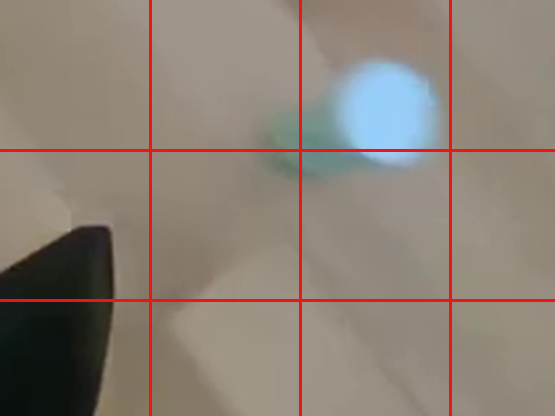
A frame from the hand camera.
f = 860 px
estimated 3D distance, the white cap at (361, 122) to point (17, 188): 10.2cm
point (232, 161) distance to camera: 26.6cm
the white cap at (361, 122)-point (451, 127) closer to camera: the white cap at (361, 122)
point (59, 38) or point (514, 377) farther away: point (514, 377)
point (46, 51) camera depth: 24.9cm
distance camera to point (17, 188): 24.4cm
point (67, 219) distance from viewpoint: 24.9cm
